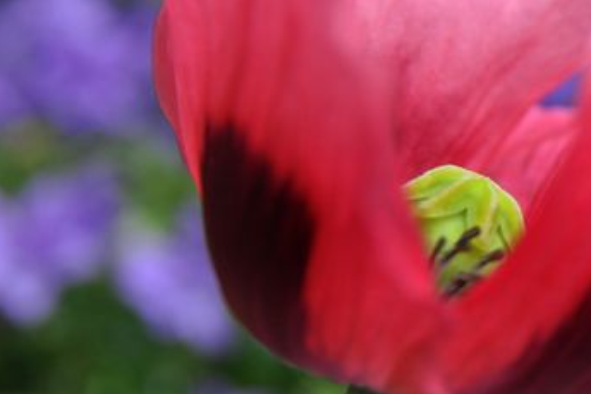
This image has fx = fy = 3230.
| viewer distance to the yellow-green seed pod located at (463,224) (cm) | 37.3 |
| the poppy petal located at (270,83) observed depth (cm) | 35.5 |
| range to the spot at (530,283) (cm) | 35.9 |
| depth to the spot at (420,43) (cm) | 40.0 |
